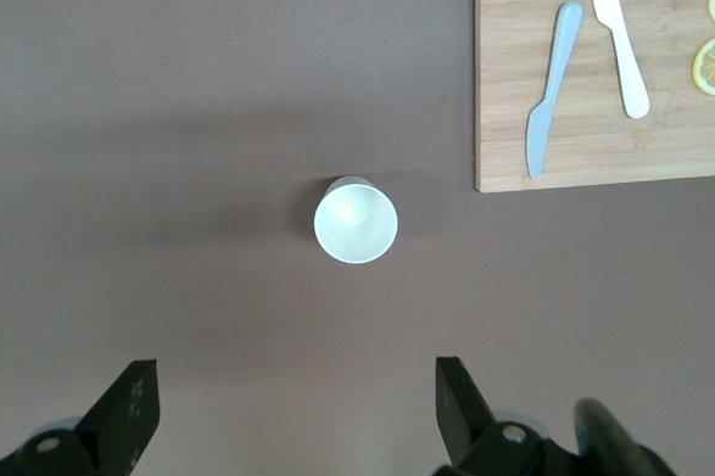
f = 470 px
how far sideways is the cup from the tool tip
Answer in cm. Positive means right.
4.5
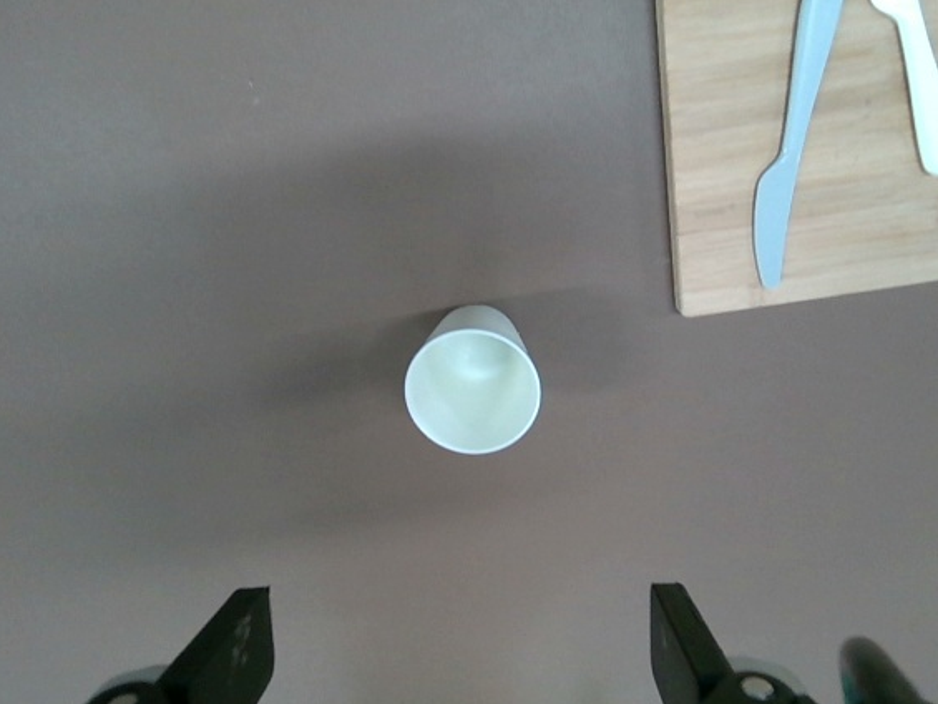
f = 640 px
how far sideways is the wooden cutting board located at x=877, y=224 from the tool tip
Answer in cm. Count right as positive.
24.6
